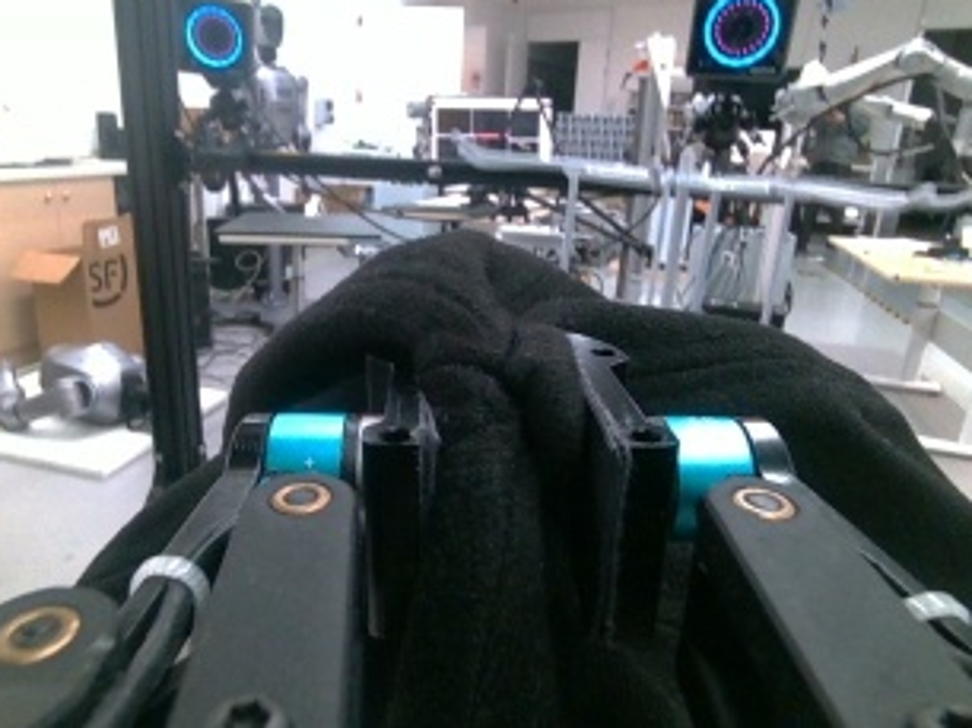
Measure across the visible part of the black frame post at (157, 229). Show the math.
Physical span ≈ 10.6 cm
Opposite edges: (133, 232), (190, 227)
Span in the image = √((190 - 133)² + (232 - 227)²) = 57 px
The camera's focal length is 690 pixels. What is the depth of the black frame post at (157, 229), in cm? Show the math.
Distance = focal length × physical span / span in the image = 690 × 10.6 / 57 = 128.3 cm
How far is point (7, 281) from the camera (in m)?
2.719
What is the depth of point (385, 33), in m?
4.722
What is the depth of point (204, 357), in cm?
324.7
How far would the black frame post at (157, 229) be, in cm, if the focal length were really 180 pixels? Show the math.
Distance = focal length × physical span / span in the image = 180 × 10.6 / 57 = 33.5 cm
